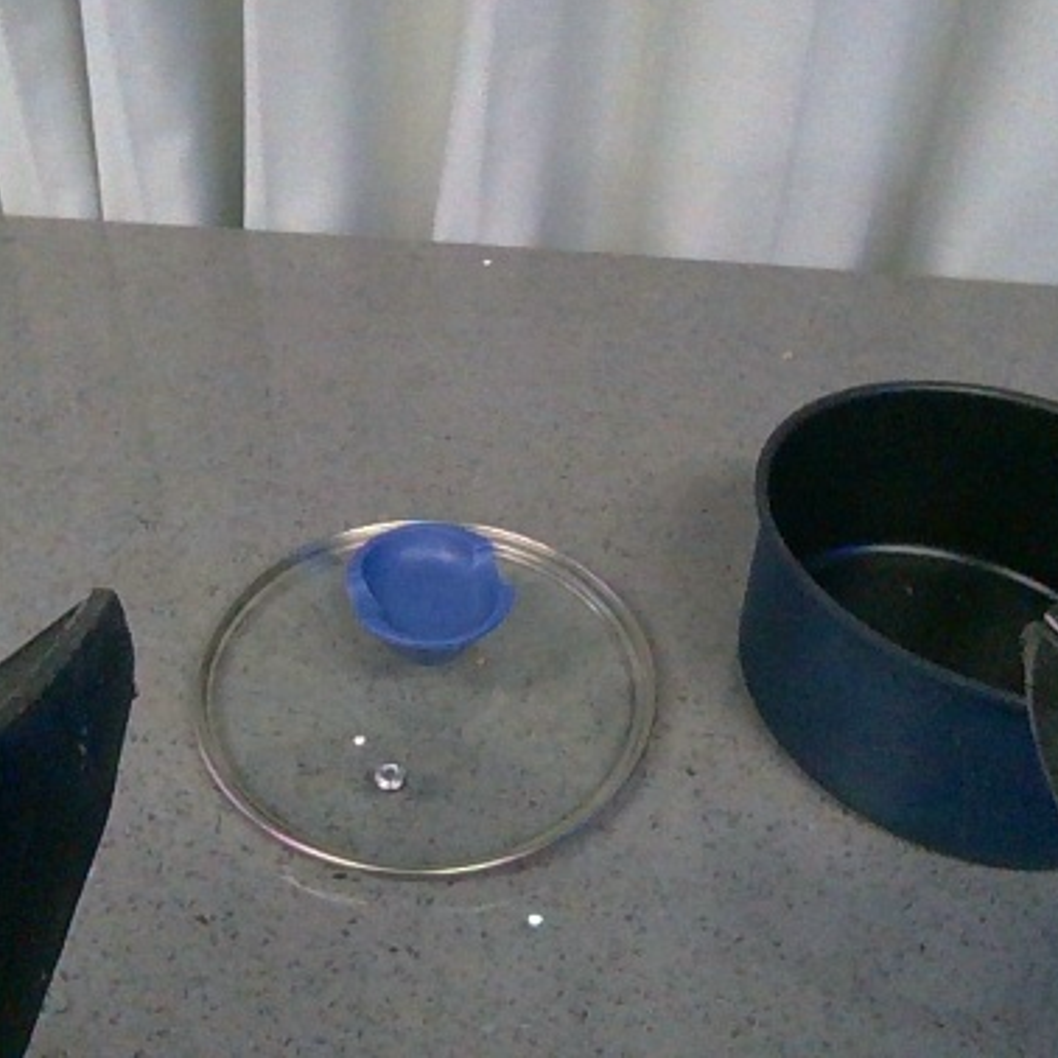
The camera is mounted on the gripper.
The horizontal direction the lid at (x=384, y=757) must move in the image to reach the pot at (x=936, y=513) is right.
Vertical direction of the pot at (x=936, y=513) from the lid in the frame: up
